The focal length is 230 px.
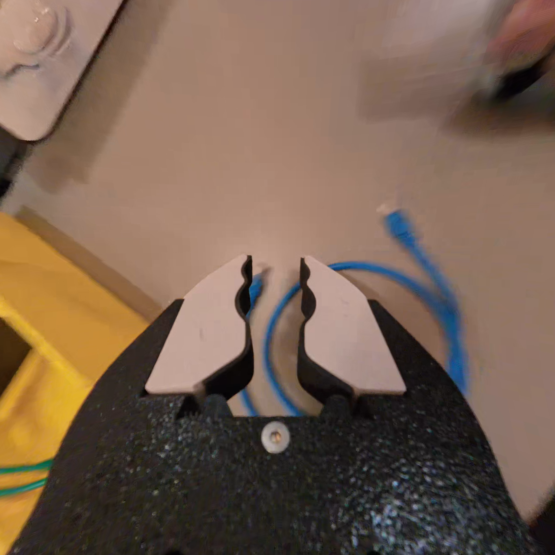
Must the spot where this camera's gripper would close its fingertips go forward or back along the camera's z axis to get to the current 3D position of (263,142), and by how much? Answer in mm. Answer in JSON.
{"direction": "forward", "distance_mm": 76}

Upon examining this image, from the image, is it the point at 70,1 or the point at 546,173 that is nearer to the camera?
the point at 546,173

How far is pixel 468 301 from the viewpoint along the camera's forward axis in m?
0.182

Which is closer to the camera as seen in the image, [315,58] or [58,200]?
[315,58]

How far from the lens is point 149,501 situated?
0.041m

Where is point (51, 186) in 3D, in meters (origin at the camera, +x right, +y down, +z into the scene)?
(-0.255, -0.103, 0.263)

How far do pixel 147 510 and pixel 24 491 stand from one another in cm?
27.5

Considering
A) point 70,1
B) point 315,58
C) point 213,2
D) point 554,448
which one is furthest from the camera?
point 70,1

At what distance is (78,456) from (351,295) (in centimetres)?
9.1

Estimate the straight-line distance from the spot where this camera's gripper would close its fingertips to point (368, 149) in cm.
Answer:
14.0

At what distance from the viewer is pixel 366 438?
4.9 cm

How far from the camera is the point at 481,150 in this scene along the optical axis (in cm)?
18.4

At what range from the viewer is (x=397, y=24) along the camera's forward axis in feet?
0.658

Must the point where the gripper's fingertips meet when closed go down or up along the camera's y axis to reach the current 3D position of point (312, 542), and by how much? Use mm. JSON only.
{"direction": "down", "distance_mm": 52}

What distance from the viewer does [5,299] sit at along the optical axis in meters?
0.138

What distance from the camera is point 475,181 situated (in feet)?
0.605

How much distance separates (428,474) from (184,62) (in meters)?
0.347

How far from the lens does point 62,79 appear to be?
26.3 cm

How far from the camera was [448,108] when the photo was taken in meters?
0.190

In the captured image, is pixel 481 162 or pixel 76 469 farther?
pixel 481 162

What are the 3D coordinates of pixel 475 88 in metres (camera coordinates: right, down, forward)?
(0.159, -0.152, 0.187)

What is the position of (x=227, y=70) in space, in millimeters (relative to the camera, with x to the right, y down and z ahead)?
(-50, -205, 230)

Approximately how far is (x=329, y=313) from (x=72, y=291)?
0.722ft

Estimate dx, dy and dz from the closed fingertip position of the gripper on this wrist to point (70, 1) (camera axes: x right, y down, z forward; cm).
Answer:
(-23.7, -30.6, 12.4)

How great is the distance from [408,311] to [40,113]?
44.2 cm

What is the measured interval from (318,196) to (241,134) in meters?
0.097

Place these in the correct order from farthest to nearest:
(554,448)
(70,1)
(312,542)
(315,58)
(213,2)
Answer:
1. (70,1)
2. (213,2)
3. (315,58)
4. (554,448)
5. (312,542)
